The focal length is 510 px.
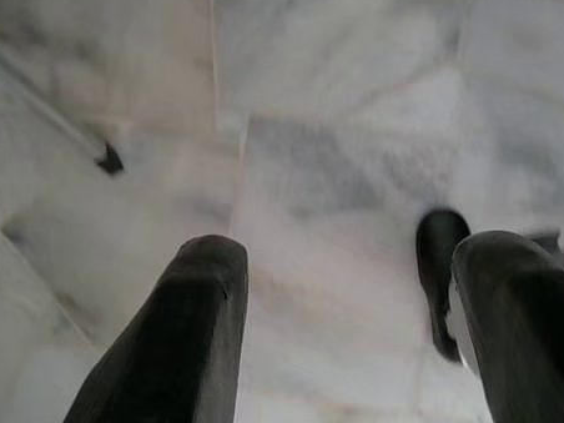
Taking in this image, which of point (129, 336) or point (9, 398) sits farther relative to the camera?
point (9, 398)

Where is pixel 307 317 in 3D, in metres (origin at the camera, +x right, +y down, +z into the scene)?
(0.034, 0.135, 0.648)

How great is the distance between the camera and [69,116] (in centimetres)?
67.0

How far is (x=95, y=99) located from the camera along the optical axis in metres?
0.667

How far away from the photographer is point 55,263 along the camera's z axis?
694mm

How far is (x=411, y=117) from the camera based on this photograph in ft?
2.008

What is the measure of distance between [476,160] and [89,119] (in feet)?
1.601

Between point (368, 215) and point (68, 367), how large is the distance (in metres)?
0.452

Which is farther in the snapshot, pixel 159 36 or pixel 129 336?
pixel 159 36

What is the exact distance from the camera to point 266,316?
2.153 ft

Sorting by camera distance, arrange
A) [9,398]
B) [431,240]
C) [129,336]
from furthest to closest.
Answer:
[9,398] > [431,240] > [129,336]

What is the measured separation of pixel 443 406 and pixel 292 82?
44.8 cm

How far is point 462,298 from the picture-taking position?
101mm

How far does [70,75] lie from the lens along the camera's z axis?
26.34 inches

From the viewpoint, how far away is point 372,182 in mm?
625

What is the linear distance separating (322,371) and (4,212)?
46.7cm

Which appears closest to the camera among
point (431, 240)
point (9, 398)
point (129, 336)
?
point (129, 336)

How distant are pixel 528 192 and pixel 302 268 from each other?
29.2 centimetres

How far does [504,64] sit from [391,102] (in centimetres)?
14.1

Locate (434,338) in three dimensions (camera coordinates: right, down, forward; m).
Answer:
(0.191, 0.159, 0.620)

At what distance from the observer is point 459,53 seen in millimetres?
598

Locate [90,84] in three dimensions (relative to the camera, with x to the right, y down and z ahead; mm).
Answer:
(-241, -161, 667)
